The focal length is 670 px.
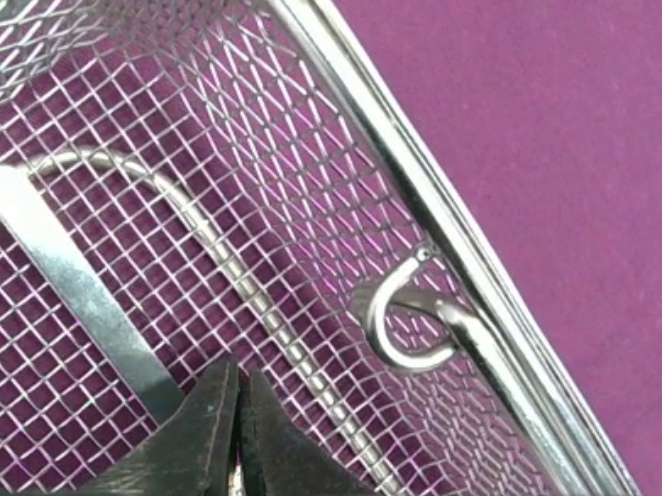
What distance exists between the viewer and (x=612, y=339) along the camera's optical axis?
198 millimetres

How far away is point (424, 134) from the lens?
0.568 feet

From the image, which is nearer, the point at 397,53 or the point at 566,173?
the point at 397,53

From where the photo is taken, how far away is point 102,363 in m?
0.140

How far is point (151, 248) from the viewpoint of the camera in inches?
5.59

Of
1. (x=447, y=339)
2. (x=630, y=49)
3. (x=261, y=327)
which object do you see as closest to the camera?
(x=447, y=339)

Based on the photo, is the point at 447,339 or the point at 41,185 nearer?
the point at 447,339

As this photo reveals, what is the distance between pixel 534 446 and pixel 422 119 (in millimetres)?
94

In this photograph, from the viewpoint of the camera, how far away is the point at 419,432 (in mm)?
169

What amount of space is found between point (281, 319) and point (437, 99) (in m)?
0.069

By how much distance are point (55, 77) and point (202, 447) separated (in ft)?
0.278

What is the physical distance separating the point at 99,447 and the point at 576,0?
0.168 metres

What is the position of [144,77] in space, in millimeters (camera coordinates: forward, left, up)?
(142, 40, 37)

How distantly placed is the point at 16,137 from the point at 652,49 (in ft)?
0.565

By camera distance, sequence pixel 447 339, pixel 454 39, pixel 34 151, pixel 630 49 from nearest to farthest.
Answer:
pixel 447 339 < pixel 34 151 < pixel 454 39 < pixel 630 49

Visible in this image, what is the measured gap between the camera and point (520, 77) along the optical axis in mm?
185

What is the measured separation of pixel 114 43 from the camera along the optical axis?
135mm

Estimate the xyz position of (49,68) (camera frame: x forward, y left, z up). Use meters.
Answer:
(0.131, 0.057, 0.037)

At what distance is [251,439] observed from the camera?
9.6 centimetres

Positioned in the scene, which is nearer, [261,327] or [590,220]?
[261,327]

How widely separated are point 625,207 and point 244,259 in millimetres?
113

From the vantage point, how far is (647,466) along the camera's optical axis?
20.3cm

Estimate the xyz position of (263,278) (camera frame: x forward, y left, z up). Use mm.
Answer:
(154, 16, -7)
